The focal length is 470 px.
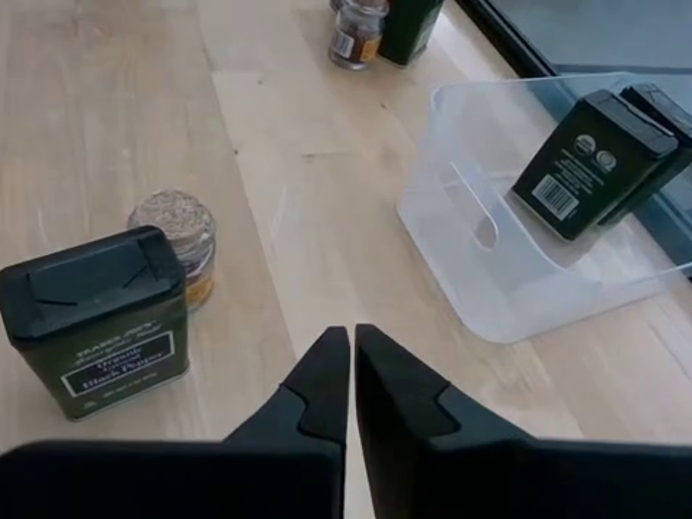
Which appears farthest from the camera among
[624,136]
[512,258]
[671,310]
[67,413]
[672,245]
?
[672,245]

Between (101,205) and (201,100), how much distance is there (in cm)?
12.0

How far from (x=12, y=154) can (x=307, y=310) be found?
0.20m

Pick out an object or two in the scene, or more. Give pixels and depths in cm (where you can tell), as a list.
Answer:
- dark grey-black boxy spice tin (101, 325): 14.9 cm
- small round tan-topped glass jar (175, 238)

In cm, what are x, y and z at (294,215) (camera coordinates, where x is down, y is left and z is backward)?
(-2.8, 3.3, -29.7)

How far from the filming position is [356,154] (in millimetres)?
346

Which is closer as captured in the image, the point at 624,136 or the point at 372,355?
the point at 372,355

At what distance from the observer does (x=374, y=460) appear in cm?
8.1

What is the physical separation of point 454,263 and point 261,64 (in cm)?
23.2

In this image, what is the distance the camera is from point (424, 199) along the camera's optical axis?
301 millimetres

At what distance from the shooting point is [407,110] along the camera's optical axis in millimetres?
396

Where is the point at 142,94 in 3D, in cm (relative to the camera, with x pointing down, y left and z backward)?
(-11.9, 14.7, -32.4)

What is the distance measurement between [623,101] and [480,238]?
0.14m

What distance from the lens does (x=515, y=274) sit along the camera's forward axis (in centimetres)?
24.8

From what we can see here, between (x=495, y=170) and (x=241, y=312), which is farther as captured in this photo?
(x=495, y=170)

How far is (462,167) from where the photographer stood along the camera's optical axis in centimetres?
26.3

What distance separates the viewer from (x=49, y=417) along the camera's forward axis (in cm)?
19.3

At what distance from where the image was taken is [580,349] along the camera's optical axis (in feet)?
0.97
